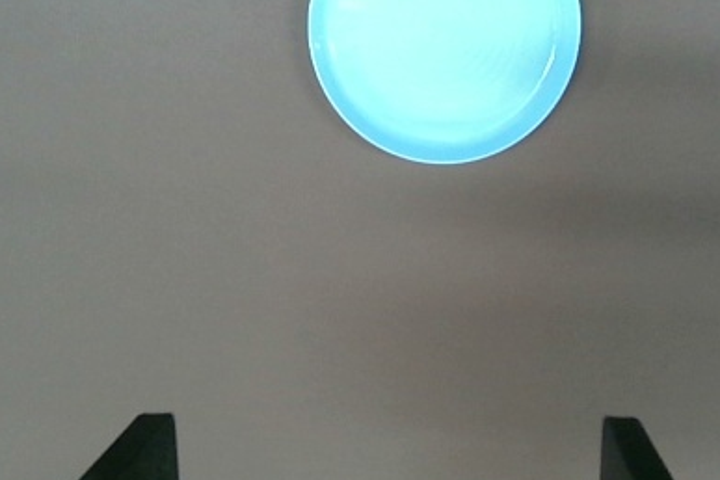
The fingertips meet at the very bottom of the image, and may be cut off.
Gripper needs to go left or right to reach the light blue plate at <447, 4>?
right

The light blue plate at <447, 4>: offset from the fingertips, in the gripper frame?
Right: 1.9 cm, then up: 15.6 cm, then forward: 34.8 cm.

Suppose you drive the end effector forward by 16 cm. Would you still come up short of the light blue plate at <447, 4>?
Yes.

